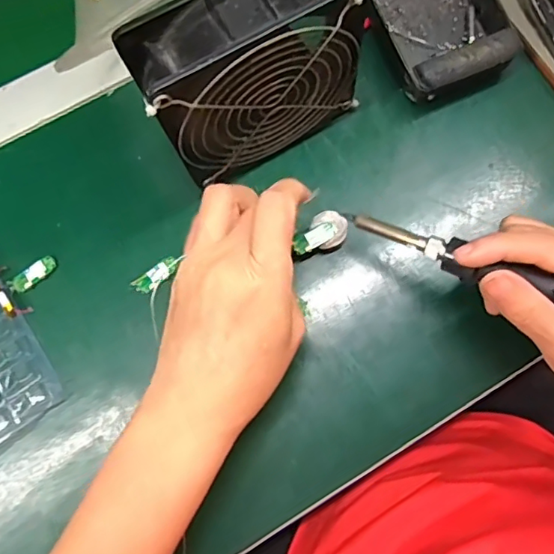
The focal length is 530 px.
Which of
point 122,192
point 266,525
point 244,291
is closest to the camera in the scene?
point 244,291

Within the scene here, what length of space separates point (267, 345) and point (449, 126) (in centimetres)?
20.7

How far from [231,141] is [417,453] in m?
0.304

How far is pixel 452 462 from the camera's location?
1.414ft

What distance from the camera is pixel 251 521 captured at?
1.058 feet

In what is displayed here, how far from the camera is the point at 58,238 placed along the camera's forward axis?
0.360 meters

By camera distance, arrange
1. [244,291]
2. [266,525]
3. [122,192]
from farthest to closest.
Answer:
[122,192]
[266,525]
[244,291]

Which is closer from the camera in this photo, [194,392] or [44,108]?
[194,392]

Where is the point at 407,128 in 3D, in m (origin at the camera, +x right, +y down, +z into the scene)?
(0.090, -0.102, 0.354)

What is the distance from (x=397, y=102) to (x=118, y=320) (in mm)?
235

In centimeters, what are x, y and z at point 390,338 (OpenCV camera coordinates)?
(7.1, 3.7, 33.1)

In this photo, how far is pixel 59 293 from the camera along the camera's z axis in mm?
352

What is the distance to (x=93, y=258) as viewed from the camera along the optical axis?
357 mm

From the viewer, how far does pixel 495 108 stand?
1.177ft

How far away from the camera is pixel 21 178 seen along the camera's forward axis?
1.215 feet

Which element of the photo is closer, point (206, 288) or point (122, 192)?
point (206, 288)

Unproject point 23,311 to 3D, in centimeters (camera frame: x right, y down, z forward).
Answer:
(-15.6, 2.0, 34.7)

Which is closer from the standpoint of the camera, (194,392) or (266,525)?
(194,392)

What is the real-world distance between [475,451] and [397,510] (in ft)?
0.310

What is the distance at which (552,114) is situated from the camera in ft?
1.153

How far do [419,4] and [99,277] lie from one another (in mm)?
292

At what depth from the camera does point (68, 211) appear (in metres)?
0.364

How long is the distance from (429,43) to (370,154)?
95 millimetres
